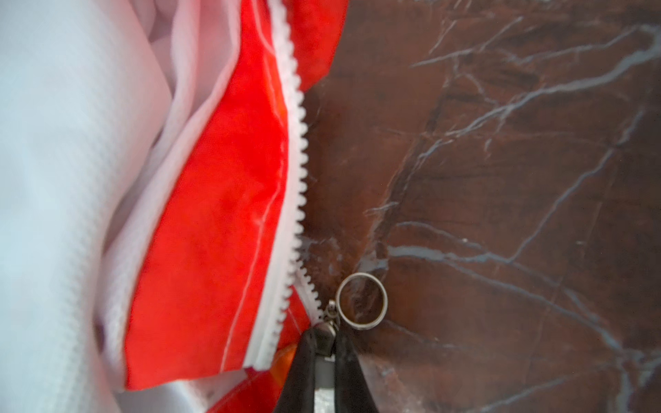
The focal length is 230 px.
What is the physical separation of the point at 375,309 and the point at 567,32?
12.1 cm

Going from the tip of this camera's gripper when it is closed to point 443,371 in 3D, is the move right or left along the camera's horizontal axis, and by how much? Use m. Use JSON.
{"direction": "right", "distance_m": 0.051}

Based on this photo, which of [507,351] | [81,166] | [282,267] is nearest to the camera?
[81,166]

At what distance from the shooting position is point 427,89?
9.2cm

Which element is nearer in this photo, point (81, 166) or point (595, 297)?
point (81, 166)

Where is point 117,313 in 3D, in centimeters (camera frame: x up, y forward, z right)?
(-2.5, 5.8, -5.1)

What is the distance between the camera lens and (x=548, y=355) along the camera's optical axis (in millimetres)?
90

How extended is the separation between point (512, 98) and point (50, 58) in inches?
5.39

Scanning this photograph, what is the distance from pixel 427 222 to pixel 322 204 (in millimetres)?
43

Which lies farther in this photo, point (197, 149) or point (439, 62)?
point (439, 62)

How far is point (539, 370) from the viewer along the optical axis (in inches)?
3.57

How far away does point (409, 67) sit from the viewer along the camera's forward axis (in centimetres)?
9.3

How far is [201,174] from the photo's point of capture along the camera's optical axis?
2.61 inches

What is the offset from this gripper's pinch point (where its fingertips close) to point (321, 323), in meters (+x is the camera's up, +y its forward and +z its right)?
(0.006, 0.003, 0.000)

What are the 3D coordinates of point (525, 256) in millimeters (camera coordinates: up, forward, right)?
(-17, 90, 79)

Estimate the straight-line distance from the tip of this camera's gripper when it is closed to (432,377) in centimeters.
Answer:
4.9

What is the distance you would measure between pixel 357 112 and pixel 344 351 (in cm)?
8.4

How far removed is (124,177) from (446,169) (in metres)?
0.104

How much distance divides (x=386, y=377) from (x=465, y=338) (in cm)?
3.6

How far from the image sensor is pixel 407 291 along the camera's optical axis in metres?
0.096

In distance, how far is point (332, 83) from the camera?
3.81 inches

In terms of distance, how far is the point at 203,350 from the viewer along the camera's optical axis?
6.8 cm

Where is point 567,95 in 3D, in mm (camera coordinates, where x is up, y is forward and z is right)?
(39, 86, 91)

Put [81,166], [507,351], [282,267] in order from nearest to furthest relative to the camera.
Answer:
[81,166], [282,267], [507,351]

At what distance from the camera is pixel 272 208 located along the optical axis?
0.072 meters

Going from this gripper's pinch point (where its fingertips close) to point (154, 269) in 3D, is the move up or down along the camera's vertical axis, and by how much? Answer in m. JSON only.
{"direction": "up", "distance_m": 0.035}

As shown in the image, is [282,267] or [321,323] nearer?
[282,267]
